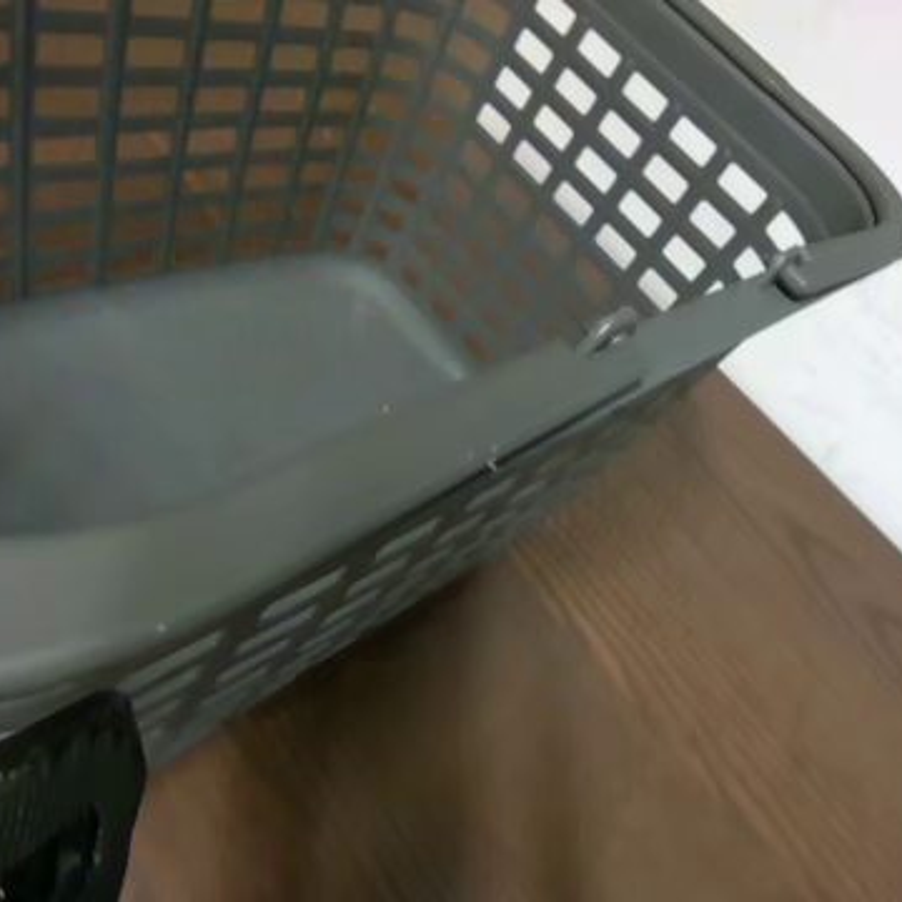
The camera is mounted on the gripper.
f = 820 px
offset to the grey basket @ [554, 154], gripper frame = right: 6 millimetres / up: 23 millimetres / forward: 399 millimetres
